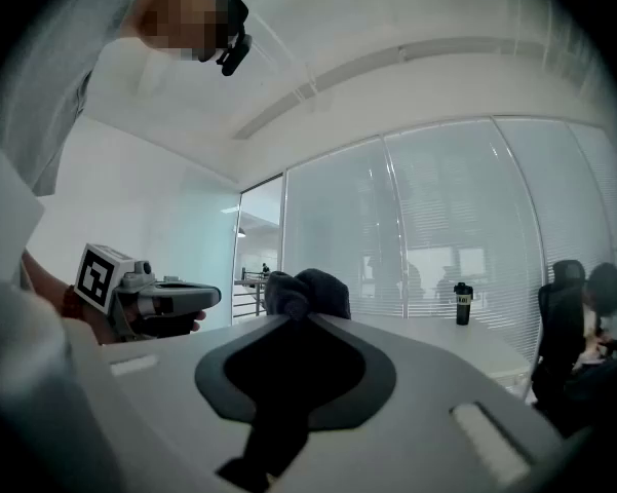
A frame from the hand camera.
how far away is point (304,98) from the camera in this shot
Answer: 1.42 metres
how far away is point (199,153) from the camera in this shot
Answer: 1.62 metres
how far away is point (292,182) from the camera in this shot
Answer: 1.65 metres
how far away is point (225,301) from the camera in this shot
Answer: 1.93 metres
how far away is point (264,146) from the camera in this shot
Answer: 1.86 metres
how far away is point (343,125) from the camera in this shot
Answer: 1.24 metres
